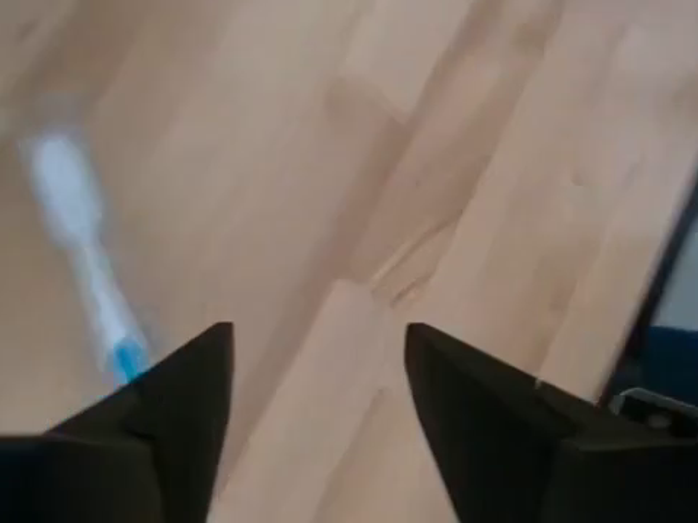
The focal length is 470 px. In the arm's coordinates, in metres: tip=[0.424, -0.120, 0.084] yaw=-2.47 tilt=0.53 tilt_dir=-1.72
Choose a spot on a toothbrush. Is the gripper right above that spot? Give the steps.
Toothbrush: pixel (83, 247)
Spot straight below the gripper: (224, 315)
Offset right in the image ≈ -0.051 m
Offset up in the image ≈ 0.026 m
Image right, in the arm's axes = (cos(yaw), sin(yaw)) = (cos(-2.47), sin(-2.47)) = (-0.783, -0.622)
Image up, in the arm's axes = (-sin(yaw), cos(yaw)) = (0.622, -0.783)
Move = offset right × image right + offset up × image up = -0.051 × (-0.783, -0.622) + 0.026 × (0.622, -0.783) = (0.056, 0.011) m
Target = tip + move = (0.424, -0.120) + (0.056, 0.011) = (0.480, -0.109) m
Distance to move = √(0.056² + 0.011²) = 0.057 m
Lined up (within 0.02 m)? 0.057 ≥ 0.02, so no
